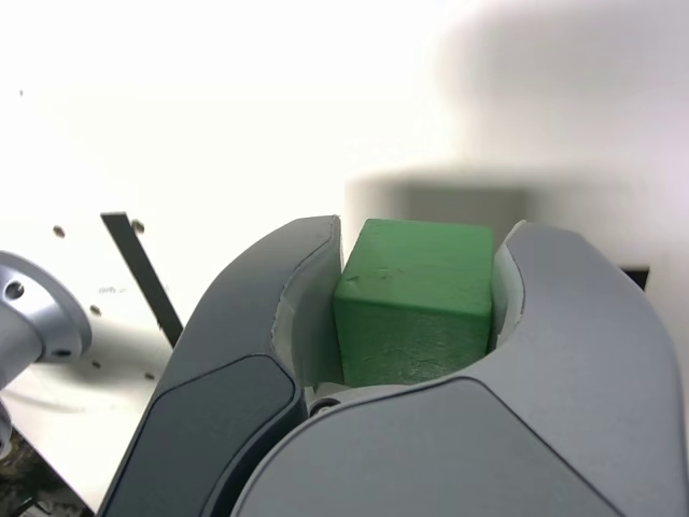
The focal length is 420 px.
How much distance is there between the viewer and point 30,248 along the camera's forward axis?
0.936ft

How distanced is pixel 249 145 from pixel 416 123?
8.0cm

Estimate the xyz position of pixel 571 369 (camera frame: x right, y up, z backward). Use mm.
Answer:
(34, -16, -62)

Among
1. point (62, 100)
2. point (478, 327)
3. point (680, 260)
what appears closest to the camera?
point (478, 327)

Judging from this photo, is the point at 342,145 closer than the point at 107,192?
Yes

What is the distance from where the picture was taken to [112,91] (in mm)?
203

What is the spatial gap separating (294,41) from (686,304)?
209 mm

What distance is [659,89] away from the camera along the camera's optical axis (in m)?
0.15

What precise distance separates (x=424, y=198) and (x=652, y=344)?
13.5 cm

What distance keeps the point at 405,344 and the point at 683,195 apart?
0.14 m

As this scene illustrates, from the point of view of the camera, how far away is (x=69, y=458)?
479 mm

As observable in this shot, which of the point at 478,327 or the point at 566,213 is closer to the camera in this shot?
the point at 478,327

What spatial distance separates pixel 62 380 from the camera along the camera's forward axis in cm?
38.0

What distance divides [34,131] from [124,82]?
73 mm

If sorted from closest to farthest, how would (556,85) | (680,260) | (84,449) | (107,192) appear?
(556,85) → (680,260) → (107,192) → (84,449)

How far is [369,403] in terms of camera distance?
0.06 meters

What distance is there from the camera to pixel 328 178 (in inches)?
7.88

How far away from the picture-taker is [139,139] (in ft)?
0.70

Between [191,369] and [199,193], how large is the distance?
16.8 cm

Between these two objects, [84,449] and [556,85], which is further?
[84,449]

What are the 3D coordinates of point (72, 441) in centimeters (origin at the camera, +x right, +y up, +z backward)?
(-29.0, -19.6, -44.9)

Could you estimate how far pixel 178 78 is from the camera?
0.19 metres

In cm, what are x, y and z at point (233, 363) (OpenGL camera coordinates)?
(-1.9, -1.8, -7.3)
